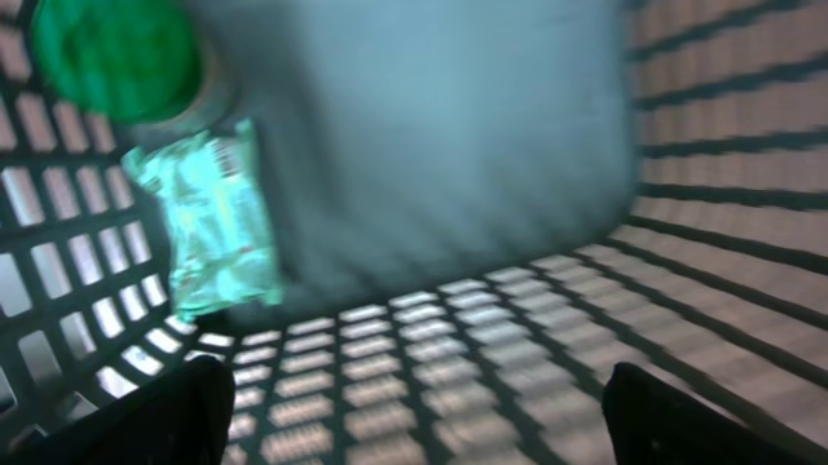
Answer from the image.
Query: Would a rightward sideways sweep of the gripper, in the camera's view, be the direction that could clip the pale green packet @ column 212, row 226?
(A) no (B) yes
Result: (A) no
Query: Which way should the camera pan to bring the pale green packet @ column 212, row 226 to the centre of the view, left or right?
(A) right (B) left
Result: (B) left
